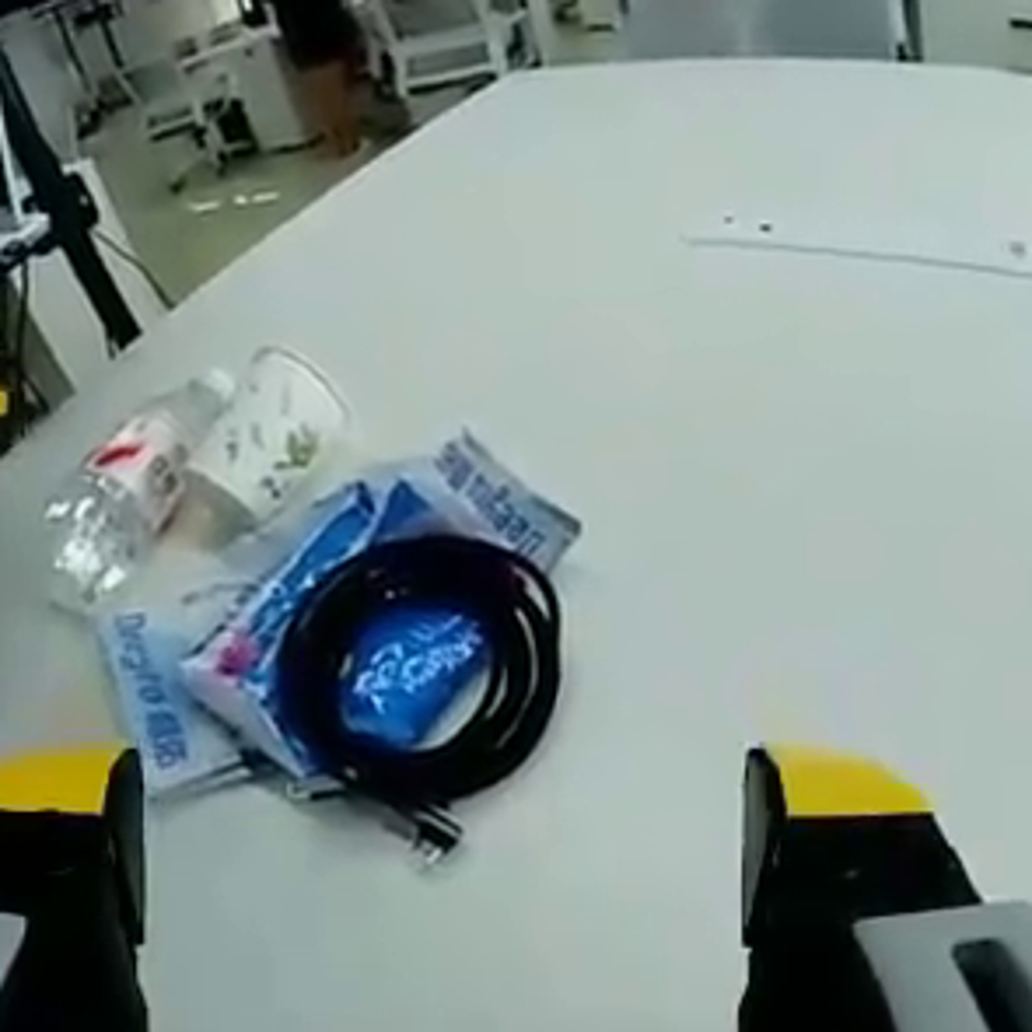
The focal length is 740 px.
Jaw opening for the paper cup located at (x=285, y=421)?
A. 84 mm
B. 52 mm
B

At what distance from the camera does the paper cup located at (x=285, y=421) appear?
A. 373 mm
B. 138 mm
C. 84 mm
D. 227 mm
A

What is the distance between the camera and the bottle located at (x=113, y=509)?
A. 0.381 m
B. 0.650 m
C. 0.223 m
A

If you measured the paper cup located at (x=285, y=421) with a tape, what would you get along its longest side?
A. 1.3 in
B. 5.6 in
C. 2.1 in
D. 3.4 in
D

